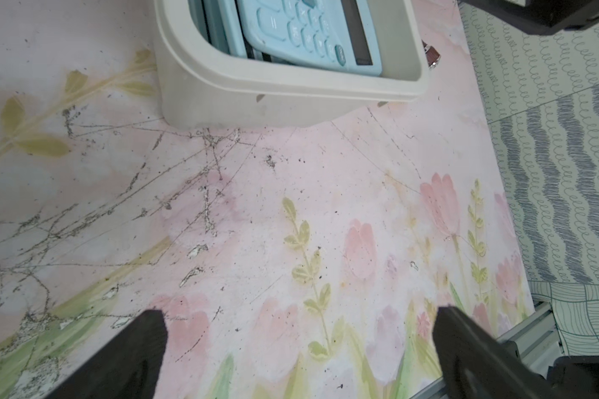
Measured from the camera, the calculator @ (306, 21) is 220mm away.
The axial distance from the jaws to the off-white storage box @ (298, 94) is 107mm.
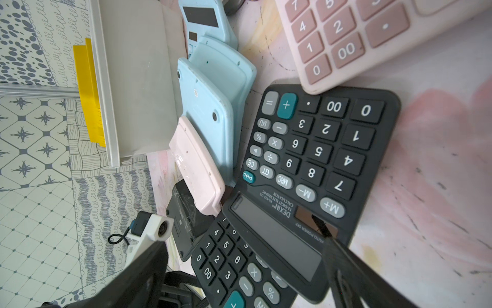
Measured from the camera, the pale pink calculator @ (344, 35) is 119mm away.
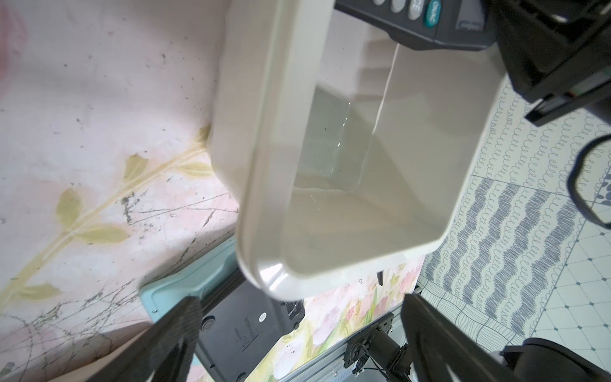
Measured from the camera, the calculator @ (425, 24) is 155mm away.
